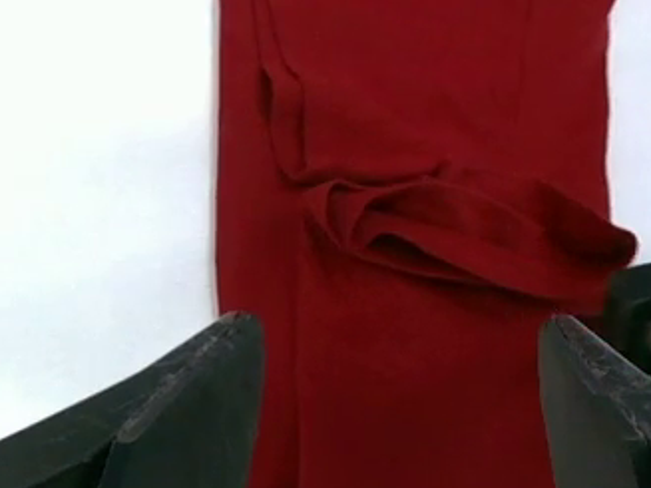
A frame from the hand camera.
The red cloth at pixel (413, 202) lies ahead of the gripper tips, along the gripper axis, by 0.19 m.
